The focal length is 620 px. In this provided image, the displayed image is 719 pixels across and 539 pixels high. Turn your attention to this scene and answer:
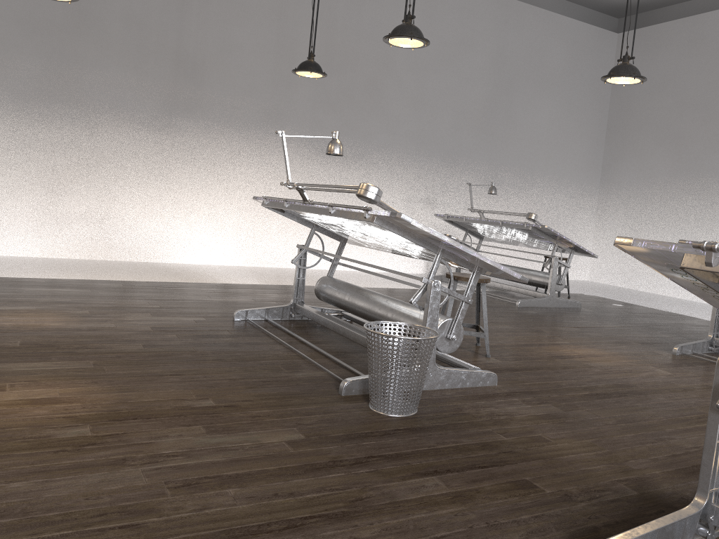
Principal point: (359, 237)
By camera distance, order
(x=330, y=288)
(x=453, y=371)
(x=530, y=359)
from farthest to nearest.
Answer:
(x=330, y=288) > (x=530, y=359) > (x=453, y=371)

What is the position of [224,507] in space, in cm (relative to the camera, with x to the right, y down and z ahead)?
(-40, 80, 184)

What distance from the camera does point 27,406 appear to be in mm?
2462

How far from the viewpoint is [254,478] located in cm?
204

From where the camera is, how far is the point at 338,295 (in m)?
4.38

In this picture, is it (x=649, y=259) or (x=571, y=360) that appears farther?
(x=571, y=360)

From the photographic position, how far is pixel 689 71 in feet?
31.6

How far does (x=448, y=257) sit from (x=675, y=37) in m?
8.63

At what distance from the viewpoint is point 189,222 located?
24.9 ft

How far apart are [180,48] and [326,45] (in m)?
1.93

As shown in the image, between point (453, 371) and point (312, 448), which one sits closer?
point (312, 448)

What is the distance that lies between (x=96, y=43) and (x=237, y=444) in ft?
19.7

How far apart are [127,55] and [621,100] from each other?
8.01 meters

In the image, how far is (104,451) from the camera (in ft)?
6.98

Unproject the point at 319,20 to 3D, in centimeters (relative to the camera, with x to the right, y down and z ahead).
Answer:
(-52, -284, 816)

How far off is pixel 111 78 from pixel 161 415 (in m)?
5.54

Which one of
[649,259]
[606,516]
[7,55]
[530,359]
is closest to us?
[649,259]

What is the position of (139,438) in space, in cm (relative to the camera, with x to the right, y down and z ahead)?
(-80, 74, 226)

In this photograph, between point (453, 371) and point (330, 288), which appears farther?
point (330, 288)

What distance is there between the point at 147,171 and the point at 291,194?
1850mm

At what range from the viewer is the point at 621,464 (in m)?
2.49

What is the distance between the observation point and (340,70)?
8373 millimetres

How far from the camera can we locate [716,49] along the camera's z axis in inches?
365
